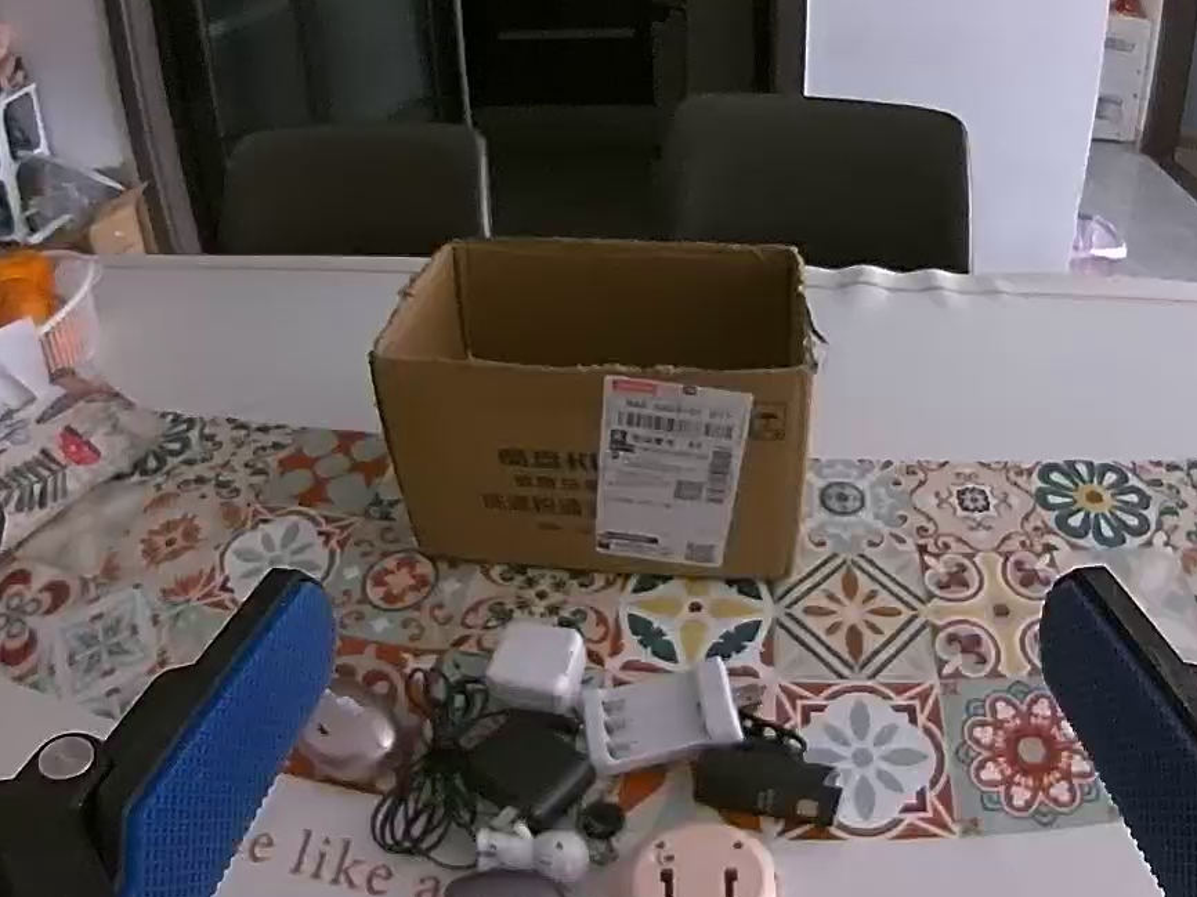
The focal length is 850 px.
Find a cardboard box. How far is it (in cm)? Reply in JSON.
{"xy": [586, 405], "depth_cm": 43.4}
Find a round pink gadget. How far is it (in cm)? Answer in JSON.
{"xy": [701, 892], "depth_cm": 29.8}
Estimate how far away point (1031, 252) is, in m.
1.734
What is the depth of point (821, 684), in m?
0.432
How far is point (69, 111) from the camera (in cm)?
169.0
